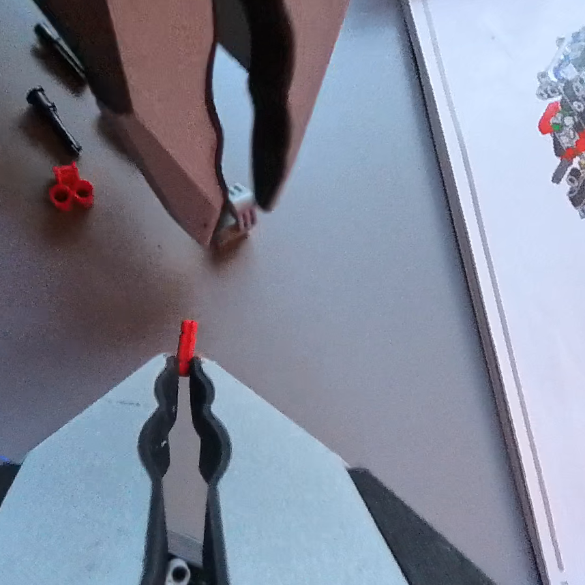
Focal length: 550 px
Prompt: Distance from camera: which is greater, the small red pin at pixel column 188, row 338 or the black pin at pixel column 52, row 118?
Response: That would be the black pin.

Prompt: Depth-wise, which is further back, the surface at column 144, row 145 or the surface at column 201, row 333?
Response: The surface at column 201, row 333 is further.

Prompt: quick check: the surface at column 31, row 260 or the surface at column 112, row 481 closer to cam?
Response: The surface at column 112, row 481 is nearer.

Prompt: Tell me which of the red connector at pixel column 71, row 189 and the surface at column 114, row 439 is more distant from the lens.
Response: That would be the red connector at pixel column 71, row 189.

